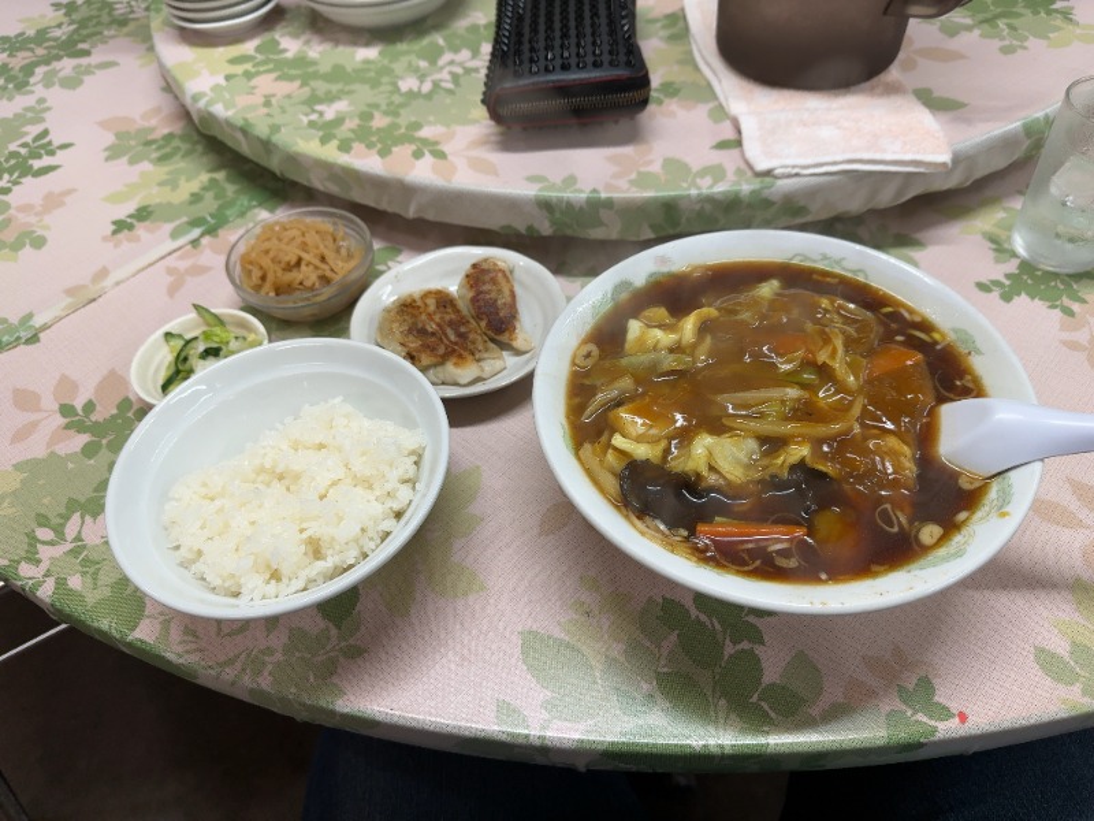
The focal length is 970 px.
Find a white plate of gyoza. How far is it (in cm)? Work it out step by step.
Position in the image: (462, 316)
Edge pixels: (350, 319), (561, 311)
Size in pixels = √((561 - 350)² + (319 - 311)²) = 211 px
Real size ≈ 11.3 cm
Distance = focal length · real size / size in pixels = 970 · 11.3 / 211 = 51.9 cm
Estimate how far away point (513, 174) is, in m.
0.559
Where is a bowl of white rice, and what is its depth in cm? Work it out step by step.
Position in the image: (276, 479)
Edge pixels: (115, 556), (441, 402)
Size in pixels = √((441 - 115)² + (556 - 402)²) = 361 px
Real size ≈ 15.9 cm
Distance = focal length · real size / size in pixels = 970 · 15.9 / 361 = 42.7 cm
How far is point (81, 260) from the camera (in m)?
0.589
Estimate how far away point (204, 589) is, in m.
0.399
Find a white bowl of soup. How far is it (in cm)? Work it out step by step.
Position in the image: (780, 419)
Edge pixels: (542, 357), (1034, 489)
Size in pixels = √((1034 - 542)² + (489 - 357)²) = 509 px
Real size ≈ 21.2 cm
Distance = focal length · real size / size in pixels = 970 · 21.2 / 509 = 40.4 cm
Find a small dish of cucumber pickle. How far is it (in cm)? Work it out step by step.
Position in the image: (192, 349)
Edge pixels: (129, 379), (253, 318)
Size in pixels = √((253 - 129)² + (379 - 318)²) = 138 px
Real size ≈ 7.4 cm
Distance = focal length · real size / size in pixels = 970 · 7.4 / 138 = 52.0 cm
